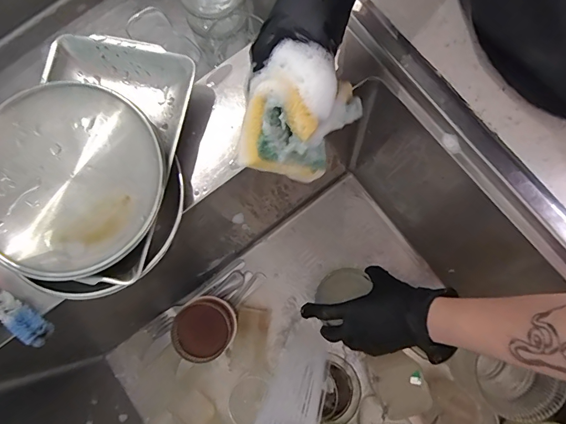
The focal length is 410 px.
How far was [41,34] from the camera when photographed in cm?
73.2

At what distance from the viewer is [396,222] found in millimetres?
626

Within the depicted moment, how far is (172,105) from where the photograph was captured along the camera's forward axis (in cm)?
37.3

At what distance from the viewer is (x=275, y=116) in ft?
0.914

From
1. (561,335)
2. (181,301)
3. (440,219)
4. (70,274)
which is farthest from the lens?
(181,301)

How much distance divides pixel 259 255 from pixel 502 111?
1.321 ft

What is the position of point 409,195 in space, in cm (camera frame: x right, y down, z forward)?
(16.6, -2.2, 53.3)

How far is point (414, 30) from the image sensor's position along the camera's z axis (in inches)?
14.94

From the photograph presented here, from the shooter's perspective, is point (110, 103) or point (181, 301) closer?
point (110, 103)

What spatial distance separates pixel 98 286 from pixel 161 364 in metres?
0.335

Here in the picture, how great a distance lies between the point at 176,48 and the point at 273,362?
491 mm

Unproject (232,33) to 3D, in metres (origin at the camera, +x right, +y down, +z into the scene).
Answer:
(-0.065, -0.232, 0.530)

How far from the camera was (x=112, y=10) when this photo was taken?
73.4cm

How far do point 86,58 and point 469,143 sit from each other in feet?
1.169

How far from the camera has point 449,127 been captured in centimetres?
36.3

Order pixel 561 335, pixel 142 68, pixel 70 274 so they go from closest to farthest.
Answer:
pixel 561 335 < pixel 70 274 < pixel 142 68

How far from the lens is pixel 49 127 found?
36.4 centimetres

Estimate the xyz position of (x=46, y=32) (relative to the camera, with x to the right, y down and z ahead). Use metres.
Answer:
(-0.422, -0.322, 0.734)

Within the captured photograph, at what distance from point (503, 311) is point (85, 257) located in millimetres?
354

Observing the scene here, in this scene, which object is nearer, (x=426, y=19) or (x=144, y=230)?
(x=144, y=230)

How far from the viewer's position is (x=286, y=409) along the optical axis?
0.583 metres

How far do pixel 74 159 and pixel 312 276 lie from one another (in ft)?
1.278

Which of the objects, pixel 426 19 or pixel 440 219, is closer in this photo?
pixel 426 19
